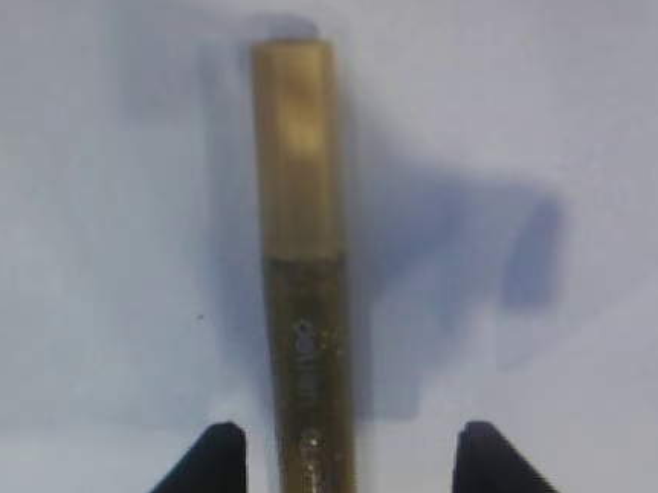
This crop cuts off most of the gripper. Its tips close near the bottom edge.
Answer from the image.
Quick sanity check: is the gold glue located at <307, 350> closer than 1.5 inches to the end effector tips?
yes

